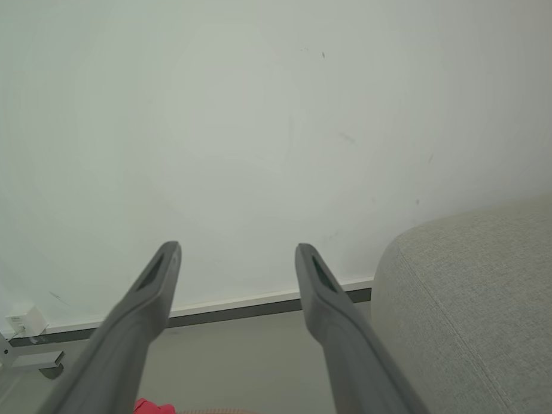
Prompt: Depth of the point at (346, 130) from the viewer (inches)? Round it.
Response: 25 inches.

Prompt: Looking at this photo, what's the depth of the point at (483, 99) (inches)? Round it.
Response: 24 inches.

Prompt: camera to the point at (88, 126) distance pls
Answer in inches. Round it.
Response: 24 inches.

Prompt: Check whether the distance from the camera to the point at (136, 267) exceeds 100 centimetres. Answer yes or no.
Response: No.

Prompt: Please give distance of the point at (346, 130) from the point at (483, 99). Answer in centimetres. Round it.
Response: 26 centimetres.

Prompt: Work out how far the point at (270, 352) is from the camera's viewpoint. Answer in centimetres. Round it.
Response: 69 centimetres.

